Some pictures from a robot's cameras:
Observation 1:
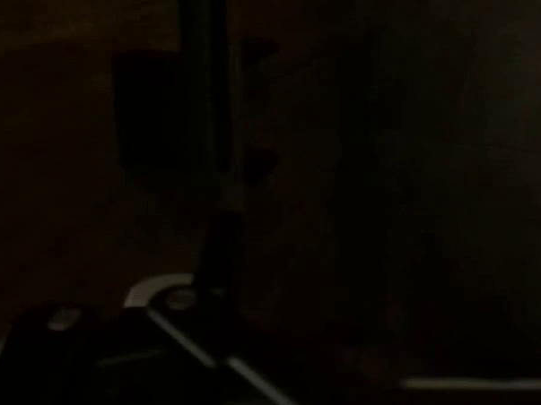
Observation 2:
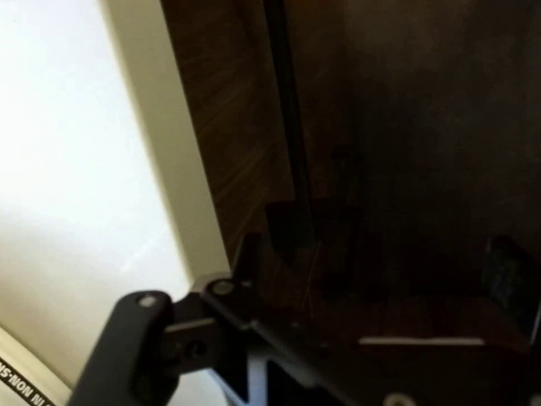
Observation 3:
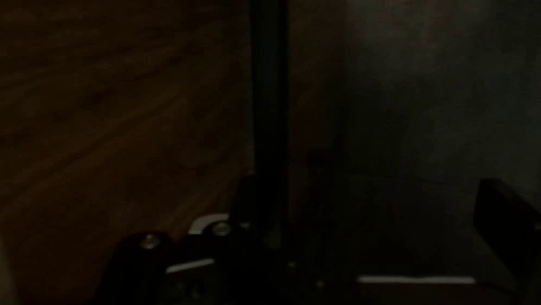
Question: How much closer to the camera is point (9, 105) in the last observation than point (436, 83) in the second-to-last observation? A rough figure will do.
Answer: 0.84m

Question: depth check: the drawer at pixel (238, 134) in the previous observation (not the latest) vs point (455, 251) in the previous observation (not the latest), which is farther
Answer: Point (455, 251) in the previous observation (not the latest)

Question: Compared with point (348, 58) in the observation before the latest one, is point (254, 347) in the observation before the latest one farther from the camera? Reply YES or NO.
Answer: NO

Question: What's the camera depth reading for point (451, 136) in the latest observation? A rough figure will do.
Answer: 0.87m

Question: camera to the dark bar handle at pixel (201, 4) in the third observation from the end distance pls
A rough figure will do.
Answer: 0.18m

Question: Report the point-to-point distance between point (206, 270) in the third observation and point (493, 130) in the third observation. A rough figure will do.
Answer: 0.88m

